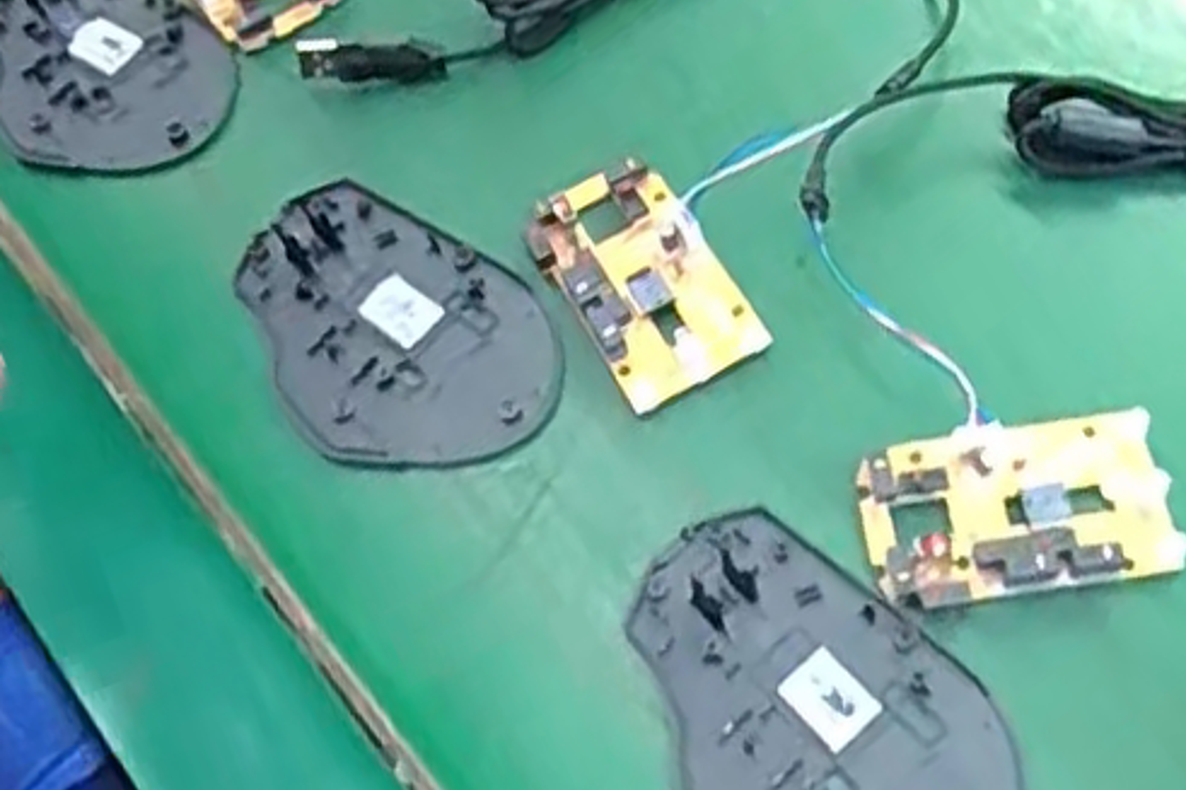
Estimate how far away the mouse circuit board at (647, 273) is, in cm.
41.9
